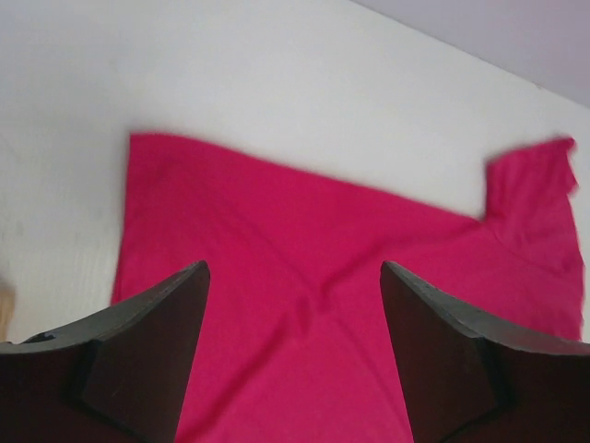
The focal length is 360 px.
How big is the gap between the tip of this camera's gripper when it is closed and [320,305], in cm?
21.2

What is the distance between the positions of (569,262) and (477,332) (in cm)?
53.5

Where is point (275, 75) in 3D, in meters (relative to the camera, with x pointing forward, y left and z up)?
(0.313, 0.019, 0.132)

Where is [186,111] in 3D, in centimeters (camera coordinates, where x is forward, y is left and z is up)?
(28.9, 8.9, 9.3)

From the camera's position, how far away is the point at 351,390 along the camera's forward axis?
37.7 centimetres

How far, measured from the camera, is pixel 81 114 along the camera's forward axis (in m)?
0.262

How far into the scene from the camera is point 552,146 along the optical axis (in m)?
0.452

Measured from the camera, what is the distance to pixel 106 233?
0.276m

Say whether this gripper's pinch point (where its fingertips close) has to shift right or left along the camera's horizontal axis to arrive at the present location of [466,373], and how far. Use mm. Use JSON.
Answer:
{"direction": "right", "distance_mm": 37}

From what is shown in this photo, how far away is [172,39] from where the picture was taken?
0.917ft

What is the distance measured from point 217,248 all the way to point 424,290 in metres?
0.227

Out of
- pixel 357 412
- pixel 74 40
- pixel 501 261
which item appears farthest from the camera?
pixel 501 261

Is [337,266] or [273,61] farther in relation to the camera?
[337,266]

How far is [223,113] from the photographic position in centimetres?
30.0

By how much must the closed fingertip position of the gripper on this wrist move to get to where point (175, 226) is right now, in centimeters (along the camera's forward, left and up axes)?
(14.5, 9.7, 1.8)

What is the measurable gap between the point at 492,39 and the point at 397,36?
102 mm

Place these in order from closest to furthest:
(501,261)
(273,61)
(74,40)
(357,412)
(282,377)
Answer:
(74,40), (273,61), (282,377), (357,412), (501,261)

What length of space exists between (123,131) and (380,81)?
9.38 inches

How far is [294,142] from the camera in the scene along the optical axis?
1.070ft

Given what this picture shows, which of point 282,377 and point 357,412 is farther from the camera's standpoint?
point 357,412

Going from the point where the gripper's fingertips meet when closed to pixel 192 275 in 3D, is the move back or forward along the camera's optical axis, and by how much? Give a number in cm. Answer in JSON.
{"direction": "back", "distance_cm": 2.3}

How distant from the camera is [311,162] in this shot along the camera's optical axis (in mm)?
334

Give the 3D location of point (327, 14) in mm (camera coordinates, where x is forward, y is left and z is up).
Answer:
(326, -28, 193)

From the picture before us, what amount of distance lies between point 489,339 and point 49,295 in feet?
0.977

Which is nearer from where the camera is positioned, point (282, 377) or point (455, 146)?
point (282, 377)

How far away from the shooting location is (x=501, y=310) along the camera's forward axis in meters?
0.450

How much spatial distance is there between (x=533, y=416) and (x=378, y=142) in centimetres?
32.6
